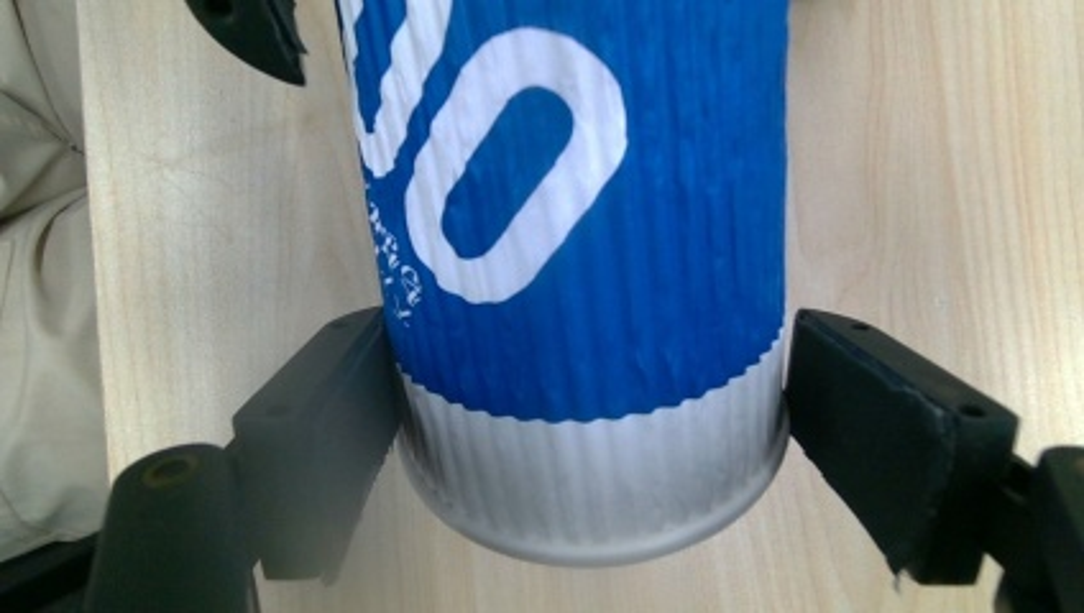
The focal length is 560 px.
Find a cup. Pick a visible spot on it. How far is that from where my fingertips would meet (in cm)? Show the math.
Where the fingertips would meet: at (585, 338), depth ≈ 11.2 cm
Cup: at (571, 121), depth ≈ 5.2 cm
Forward = object depth − fingertip depth = 5.2 − 11.2 = -6.0 cm
Right of the fingertips ≈ -0.6 cm
Down from the fingertips ≈ -2.4 cm
Straight-line distance = √(forward² + right² + down²) = √((-6.0)² + (-0.6)² + (-2.4)²) = 6.5 cm
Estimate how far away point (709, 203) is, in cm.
5.7
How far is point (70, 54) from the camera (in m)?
0.257
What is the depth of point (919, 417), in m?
0.065
